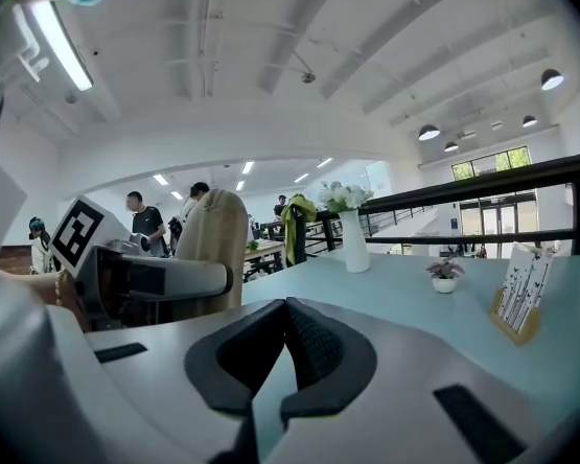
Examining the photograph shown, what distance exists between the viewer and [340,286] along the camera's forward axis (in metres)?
0.513

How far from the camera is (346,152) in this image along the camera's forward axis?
11.047ft

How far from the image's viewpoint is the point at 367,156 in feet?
12.558

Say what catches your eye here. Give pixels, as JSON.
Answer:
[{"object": "small potted plant", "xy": [443, 276]}, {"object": "wooden card holder", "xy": [520, 305]}]

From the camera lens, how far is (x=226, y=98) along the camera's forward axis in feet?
7.235

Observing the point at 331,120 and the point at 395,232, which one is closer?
the point at 331,120

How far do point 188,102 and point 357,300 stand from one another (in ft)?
11.244

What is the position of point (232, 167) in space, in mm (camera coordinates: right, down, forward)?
(-1769, -1959, 4444)

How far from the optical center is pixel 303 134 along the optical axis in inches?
111.95

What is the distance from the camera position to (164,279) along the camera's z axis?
0.102m

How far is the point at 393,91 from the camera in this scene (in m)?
2.561

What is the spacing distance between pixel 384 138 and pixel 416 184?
2.303 metres

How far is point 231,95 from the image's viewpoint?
2214 millimetres

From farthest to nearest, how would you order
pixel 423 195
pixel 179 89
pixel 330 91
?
pixel 330 91, pixel 179 89, pixel 423 195

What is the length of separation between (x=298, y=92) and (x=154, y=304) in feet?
12.819

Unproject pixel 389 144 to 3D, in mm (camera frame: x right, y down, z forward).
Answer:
(3135, -2687, 4052)

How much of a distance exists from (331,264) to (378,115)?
5086mm

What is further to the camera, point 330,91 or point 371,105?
point 371,105
